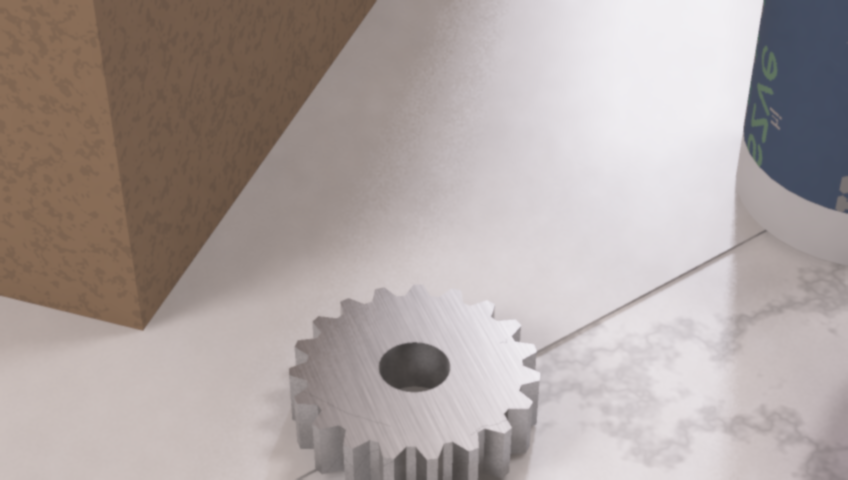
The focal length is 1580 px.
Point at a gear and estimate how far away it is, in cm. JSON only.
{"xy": [414, 354], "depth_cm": 33.8}
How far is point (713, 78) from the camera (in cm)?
43.7
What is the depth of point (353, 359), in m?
0.331
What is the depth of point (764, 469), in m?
0.326
